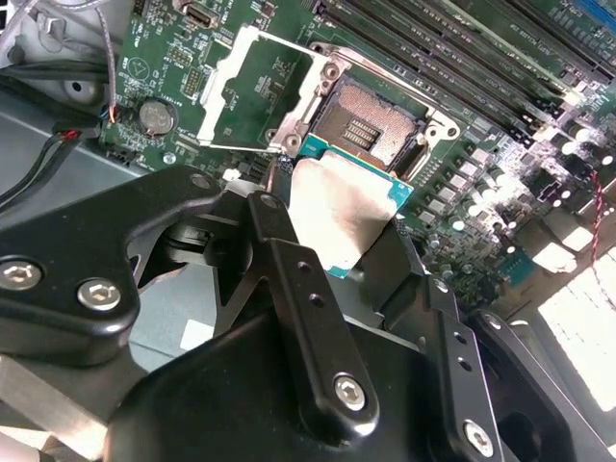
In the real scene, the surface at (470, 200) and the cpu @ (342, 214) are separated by 0.142 m, point to point.
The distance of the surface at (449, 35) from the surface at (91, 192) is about 0.215 m.
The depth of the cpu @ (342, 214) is 0.152 m.
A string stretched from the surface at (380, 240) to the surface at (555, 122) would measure 0.137 m.
